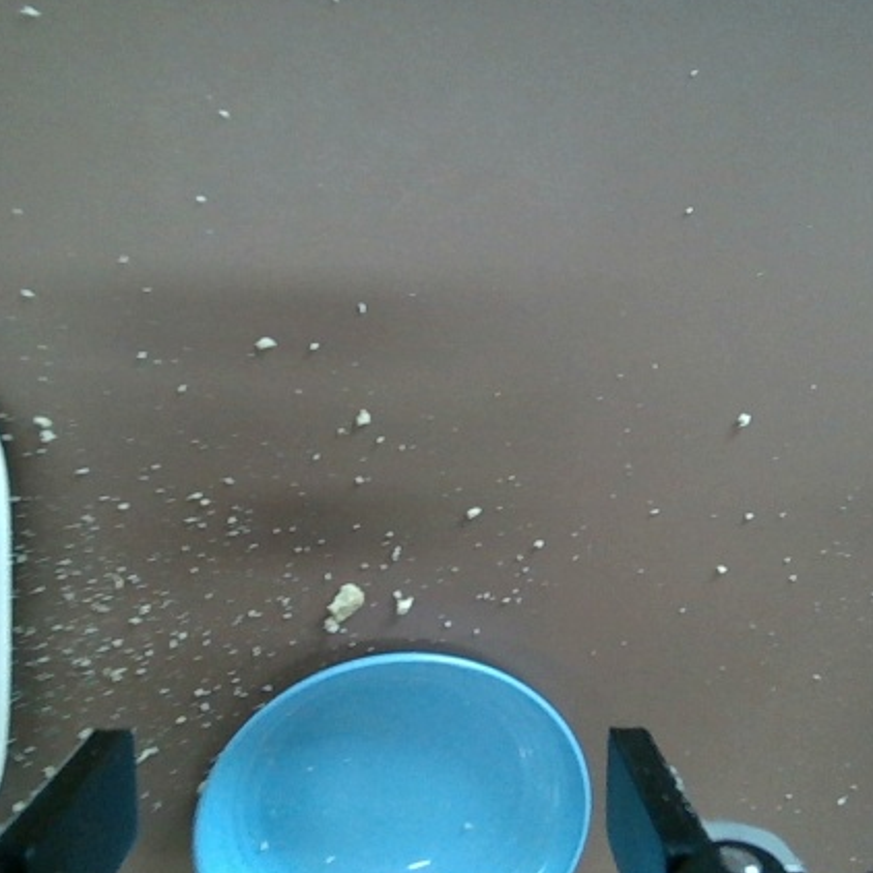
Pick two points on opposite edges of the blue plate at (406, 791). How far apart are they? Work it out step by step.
Actual span ≈ 18.9 cm
Edges: (205, 792), (588, 792)
Span in the image = 588 - 205 = 383 px
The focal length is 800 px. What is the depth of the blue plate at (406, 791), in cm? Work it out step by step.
Distance from the camera = focal length * actual span / span in the image = 800 * 18.9 / 383 = 39.5 cm
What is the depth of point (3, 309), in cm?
32.6
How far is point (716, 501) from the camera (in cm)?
40.2
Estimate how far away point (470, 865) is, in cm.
43.0
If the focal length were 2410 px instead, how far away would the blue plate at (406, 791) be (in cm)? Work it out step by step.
Distance from the camera = focal length * actual span / span in the image = 2410 * 18.9 / 383 = 118.9 cm
